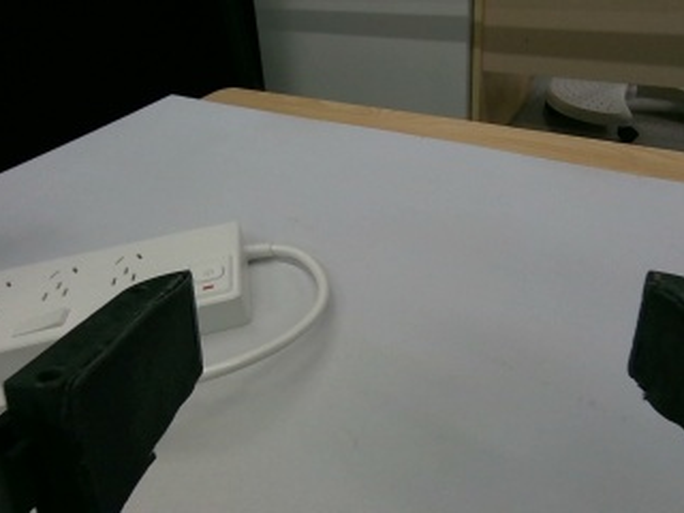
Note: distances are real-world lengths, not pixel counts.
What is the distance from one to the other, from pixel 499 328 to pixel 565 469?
0.279 ft

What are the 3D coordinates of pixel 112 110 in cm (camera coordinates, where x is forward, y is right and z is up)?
(120.2, -57.7, 37.0)

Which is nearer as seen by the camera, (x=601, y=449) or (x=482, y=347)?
(x=601, y=449)

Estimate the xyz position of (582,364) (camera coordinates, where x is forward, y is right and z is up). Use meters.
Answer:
(0.238, 0.128, -0.057)

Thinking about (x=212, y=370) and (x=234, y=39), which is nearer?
(x=212, y=370)

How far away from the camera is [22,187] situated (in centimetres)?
49.9

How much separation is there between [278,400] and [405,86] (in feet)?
4.864

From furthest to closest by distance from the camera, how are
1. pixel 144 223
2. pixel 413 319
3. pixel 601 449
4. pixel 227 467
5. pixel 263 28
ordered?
1. pixel 263 28
2. pixel 144 223
3. pixel 413 319
4. pixel 227 467
5. pixel 601 449

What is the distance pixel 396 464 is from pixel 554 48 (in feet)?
4.577

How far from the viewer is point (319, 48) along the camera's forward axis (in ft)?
5.386

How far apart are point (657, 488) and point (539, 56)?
1.384 m

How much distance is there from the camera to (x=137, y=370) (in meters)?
0.073

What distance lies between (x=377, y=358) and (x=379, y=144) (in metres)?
0.270

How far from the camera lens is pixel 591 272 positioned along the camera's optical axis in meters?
0.289

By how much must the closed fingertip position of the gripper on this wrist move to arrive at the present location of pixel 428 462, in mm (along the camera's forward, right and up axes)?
(98, 24, -86)

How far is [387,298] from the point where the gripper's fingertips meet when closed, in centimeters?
18.7

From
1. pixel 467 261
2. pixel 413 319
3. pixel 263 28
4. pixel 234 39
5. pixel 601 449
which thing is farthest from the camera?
pixel 263 28

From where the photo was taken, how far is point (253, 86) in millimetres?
1583

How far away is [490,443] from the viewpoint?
21.2cm

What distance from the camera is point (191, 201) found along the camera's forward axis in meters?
0.430

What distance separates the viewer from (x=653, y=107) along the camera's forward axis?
5.473 feet

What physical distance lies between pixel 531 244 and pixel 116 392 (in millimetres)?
301

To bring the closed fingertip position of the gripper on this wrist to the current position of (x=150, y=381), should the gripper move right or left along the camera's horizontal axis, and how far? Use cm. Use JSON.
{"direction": "left", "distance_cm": 4.7}

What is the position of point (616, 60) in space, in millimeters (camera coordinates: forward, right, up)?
(1211, 747, 532)

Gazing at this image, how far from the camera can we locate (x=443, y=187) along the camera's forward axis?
39.2 centimetres

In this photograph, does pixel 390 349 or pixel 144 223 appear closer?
pixel 390 349

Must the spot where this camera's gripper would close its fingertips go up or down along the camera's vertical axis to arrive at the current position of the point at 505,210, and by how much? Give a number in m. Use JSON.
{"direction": "up", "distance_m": 0.044}
